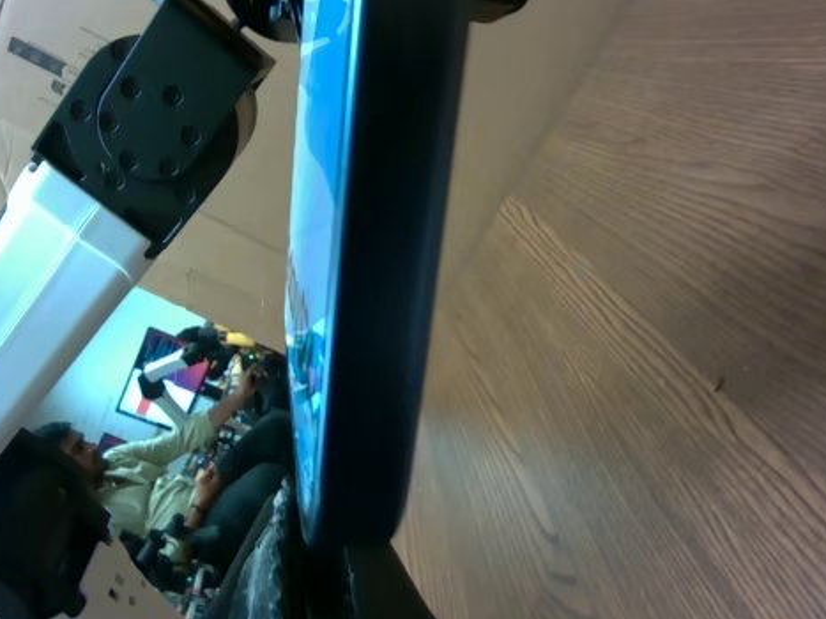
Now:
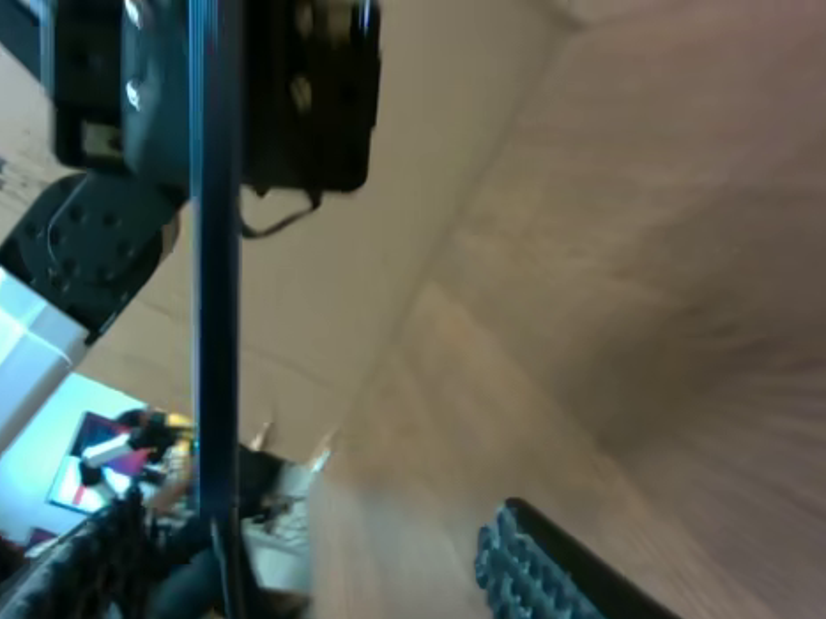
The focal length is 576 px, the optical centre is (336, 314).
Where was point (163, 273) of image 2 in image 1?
[226, 183]
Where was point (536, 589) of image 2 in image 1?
on the gripper
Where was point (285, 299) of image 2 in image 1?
hidden
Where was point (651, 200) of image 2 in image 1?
[810, 95]
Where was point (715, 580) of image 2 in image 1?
out of view
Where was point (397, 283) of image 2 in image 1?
[474, 198]
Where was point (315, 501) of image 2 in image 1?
hidden
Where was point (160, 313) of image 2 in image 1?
[219, 224]
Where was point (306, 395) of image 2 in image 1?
hidden
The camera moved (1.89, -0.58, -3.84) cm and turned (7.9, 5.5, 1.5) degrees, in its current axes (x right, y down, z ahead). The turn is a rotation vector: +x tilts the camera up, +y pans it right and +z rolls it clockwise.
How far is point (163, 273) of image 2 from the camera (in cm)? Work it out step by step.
In image 1: (226, 183)
Lens distortion: small
With the camera's turn undone = (226, 183) rotated by (-7.9, -5.5, -1.5) degrees = (168, 266)
Disparity in y = 266 − 273 = -7 px, too small to triangulate
Depth by eye ≈ 84.0 cm
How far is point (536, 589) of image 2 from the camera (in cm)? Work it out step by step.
In image 1: it moves with the camera, so can't triangulate
Depth by eye ≈ 7.6 cm
